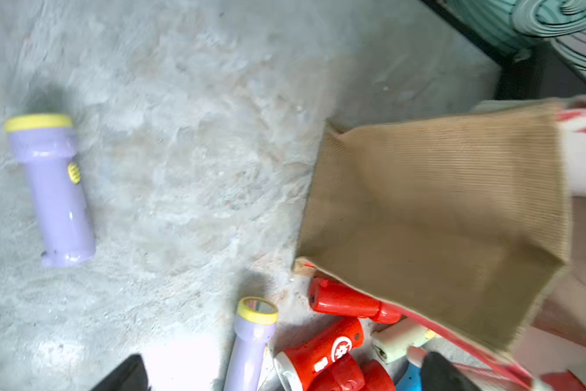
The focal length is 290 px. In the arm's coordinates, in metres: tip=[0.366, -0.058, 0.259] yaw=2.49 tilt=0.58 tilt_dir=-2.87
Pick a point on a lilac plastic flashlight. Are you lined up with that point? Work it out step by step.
Lilac plastic flashlight: at (42, 142)
Going straight down, the gripper lands at: (201, 240)
Gap right in the picture ≈ -0.128 m
Gap up in the picture ≈ 0.090 m
Picture right, in the arm's axes = (cos(yaw), sin(yaw)) = (cos(2.49), sin(2.49)) = (-0.795, 0.606)
Picture up, in the arm's axes = (-sin(yaw), cos(yaw)) = (-0.606, -0.795)
Move = gap right × picture right + gap up × picture up = -0.128 × (-0.795, 0.606) + 0.090 × (-0.606, -0.795) = (0.047, -0.149) m
New position = tip + move = (0.366, -0.058) + (0.047, -0.149) = (0.413, -0.207) m
Distance to move = √(0.047² + (-0.149)²) = 0.156 m
Lined up (within 0.02 m)? 0.156 ≥ 0.02, so no
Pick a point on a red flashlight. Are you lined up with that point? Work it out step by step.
Red flashlight: at (333, 298)
Going straight down, the gripper lands at: (201, 240)
Gap right in the picture ≈ 0.150 m
Gap up in the picture ≈ -0.070 m
Picture right, in the arm's axes = (cos(yaw), sin(yaw)) = (cos(2.49), sin(2.49)) = (-0.795, 0.606)
Picture up, in the arm's axes = (-sin(yaw), cos(yaw)) = (-0.606, -0.795)
Move = gap right × picture right + gap up × picture up = 0.150 × (-0.795, 0.606) + (-0.070) × (-0.606, -0.795) = (-0.077, 0.147) m
New position = tip + move = (0.366, -0.058) + (-0.077, 0.147) = (0.289, 0.089) m
Distance to move = √((-0.077)² + 0.147²) = 0.166 m
Lined up (within 0.02 m)? 0.166 ≥ 0.02, so no
